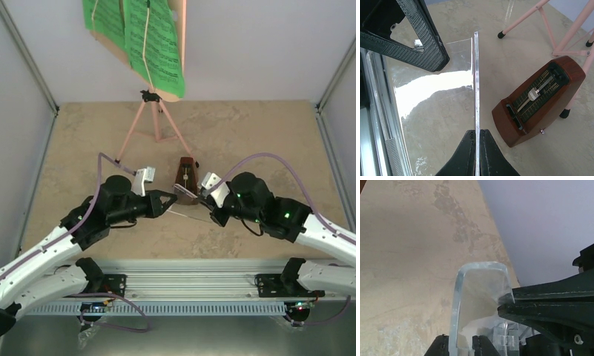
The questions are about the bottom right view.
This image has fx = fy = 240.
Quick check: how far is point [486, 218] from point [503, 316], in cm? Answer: about 55.5 centimeters
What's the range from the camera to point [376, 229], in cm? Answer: about 36.3 centimeters
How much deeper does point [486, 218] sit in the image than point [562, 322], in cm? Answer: about 53.1 centimeters
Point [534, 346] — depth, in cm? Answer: about 44.1 centimeters
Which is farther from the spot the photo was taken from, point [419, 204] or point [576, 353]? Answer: point [419, 204]
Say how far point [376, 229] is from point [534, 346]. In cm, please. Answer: about 34.1 centimeters
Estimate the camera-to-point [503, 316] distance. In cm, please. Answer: about 14.7 centimeters
